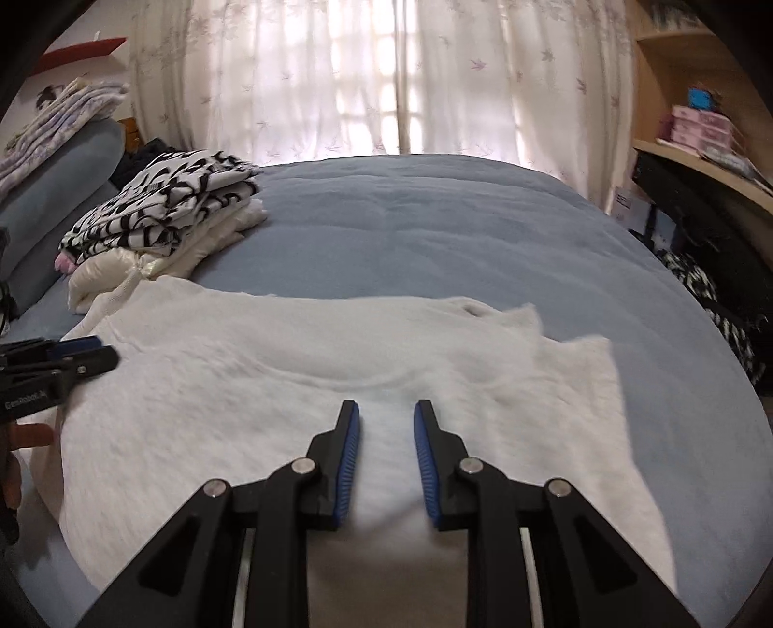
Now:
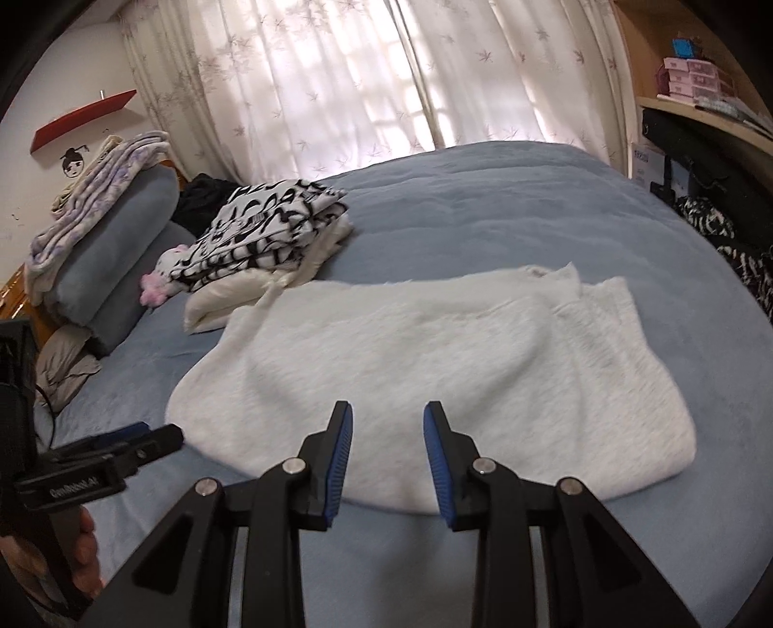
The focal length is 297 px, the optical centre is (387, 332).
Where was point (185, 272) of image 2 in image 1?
[72, 241]
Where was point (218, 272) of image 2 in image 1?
[95, 246]
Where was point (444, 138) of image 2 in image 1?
[410, 144]
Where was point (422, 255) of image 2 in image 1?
[326, 260]
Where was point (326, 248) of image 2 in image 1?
[219, 235]
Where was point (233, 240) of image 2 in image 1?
[116, 210]
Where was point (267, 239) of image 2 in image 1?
[140, 213]
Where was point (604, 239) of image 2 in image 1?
[579, 278]
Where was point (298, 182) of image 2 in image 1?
[217, 154]
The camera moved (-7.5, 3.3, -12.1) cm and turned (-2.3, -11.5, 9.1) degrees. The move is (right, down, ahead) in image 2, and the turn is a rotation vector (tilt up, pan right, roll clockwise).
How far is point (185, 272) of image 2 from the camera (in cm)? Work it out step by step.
Match in image 1: (72, 241)
Lens distortion: too large to triangulate
Depth by eye ≈ 44.8 cm
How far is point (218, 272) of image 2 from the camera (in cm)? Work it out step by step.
Match in image 1: (95, 246)
Lens distortion: too large to triangulate
Depth by eye ≈ 43.7 cm
